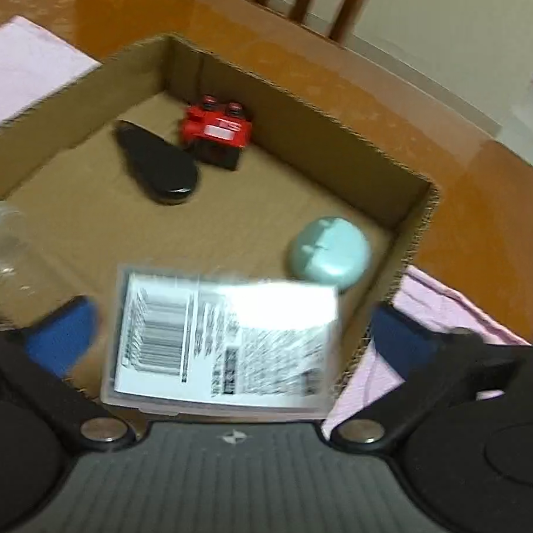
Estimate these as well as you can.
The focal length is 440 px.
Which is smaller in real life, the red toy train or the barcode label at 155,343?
The barcode label

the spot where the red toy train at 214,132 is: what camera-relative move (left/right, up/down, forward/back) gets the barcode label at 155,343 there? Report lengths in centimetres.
1.0 centimetres right / 9.8 centimetres up / 18.5 centimetres forward

